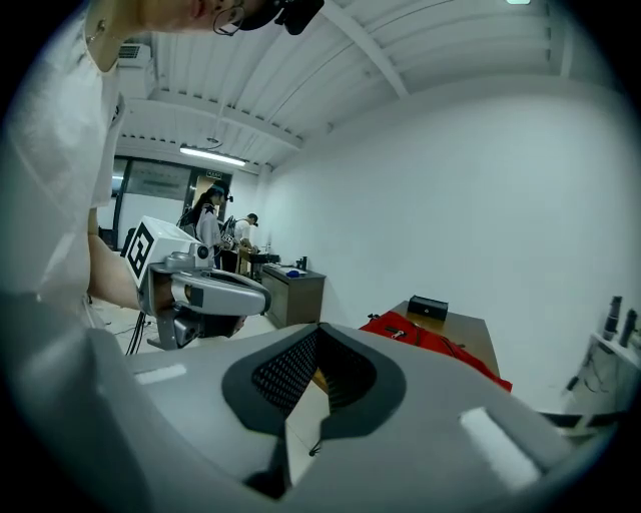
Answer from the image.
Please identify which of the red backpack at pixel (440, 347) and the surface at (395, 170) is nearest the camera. Closer: the red backpack at pixel (440, 347)
